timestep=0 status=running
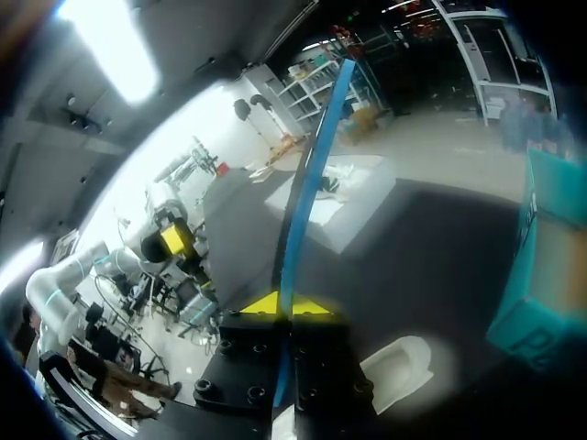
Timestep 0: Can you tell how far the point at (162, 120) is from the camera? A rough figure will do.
The image puts the point at (162, 120) at a depth of 11 feet.
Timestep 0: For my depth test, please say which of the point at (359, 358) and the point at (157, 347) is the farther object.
Comparing the point at (157, 347) and the point at (359, 358), the more distant object is the point at (157, 347).
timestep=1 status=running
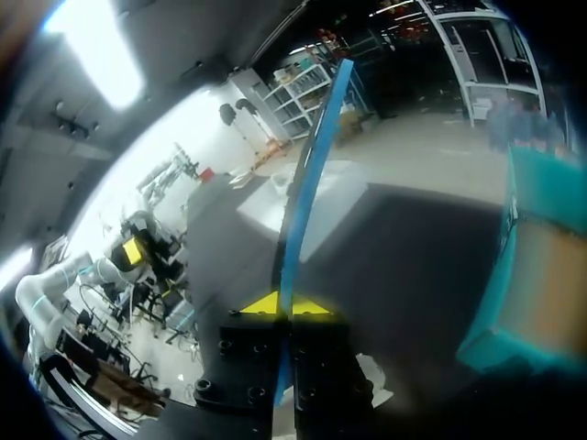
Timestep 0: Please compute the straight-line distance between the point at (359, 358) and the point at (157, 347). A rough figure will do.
The vector from the point at (359, 358) to the point at (157, 347) has a length of 11 feet.
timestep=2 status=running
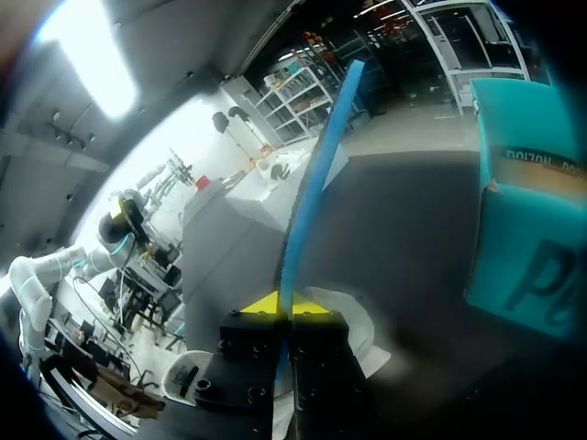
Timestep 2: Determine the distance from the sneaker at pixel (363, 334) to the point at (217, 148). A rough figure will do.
A string stretched from the sneaker at pixel (363, 334) to the point at (217, 148) would measure 16 feet.
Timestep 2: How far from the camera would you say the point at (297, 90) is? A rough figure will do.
The camera is separated from the point at (297, 90) by 10 feet.
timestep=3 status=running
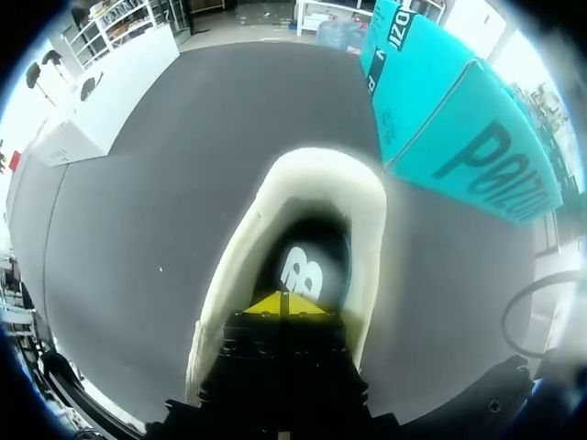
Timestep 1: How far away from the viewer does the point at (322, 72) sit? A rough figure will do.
The point at (322, 72) is at a depth of 8 feet.
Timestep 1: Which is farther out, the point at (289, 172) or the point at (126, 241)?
Comparing the point at (289, 172) with the point at (126, 241), the object at greater depth is the point at (289, 172).
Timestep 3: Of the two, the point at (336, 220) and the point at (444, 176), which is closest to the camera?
Weighing the point at (336, 220) against the point at (444, 176) for camera distance, the nearer is the point at (336, 220).
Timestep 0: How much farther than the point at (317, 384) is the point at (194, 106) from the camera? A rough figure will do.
The range offset of the point at (194, 106) beyond the point at (317, 384) is 12 feet.
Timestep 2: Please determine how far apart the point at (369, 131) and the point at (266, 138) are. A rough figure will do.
A straight line from the point at (369, 131) to the point at (266, 138) would be 10 feet long.
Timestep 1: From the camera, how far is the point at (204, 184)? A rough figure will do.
Seen from the camera, the point at (204, 184) lies at a depth of 11 feet.
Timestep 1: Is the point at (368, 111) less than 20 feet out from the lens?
yes
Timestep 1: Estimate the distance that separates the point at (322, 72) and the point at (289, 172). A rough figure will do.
The vector from the point at (322, 72) to the point at (289, 172) has a length of 10 feet.
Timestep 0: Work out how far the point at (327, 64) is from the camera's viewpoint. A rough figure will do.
The point at (327, 64) appears at a camera distance of 8 feet.
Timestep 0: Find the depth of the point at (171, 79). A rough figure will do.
The point at (171, 79) appears at a camera distance of 10 feet.
